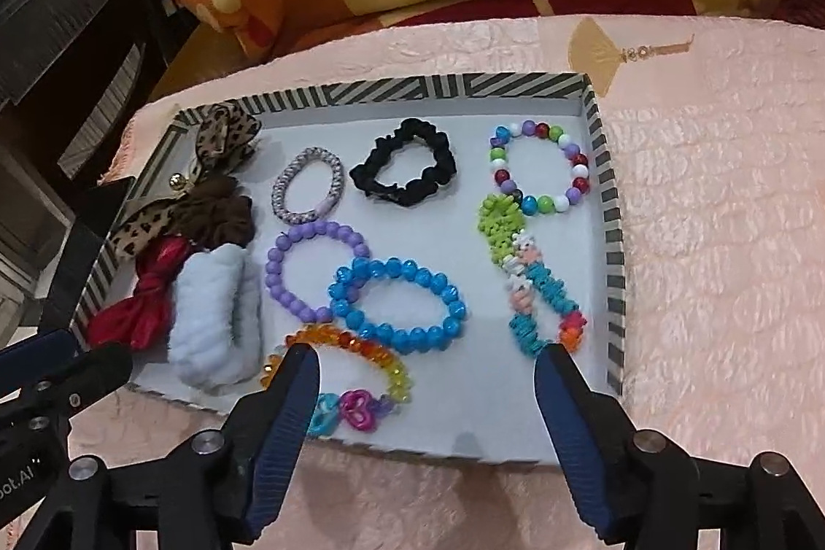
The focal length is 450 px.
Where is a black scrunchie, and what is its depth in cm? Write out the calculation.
Position in the image: (434, 177)
Opposite edges: (365, 194), (447, 137)
Size in the image = sqrt((447 - 365)^2 + (194 - 137)^2) = 100 px
Real size: about 6.3 cm
Depth = focal length * real size / size in the image = 450 * 6.3 / 100 = 28.4 cm
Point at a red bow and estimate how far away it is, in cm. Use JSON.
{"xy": [133, 322], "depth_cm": 23.9}
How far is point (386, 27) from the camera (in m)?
0.347
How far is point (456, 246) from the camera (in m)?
0.248
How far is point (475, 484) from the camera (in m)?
0.180
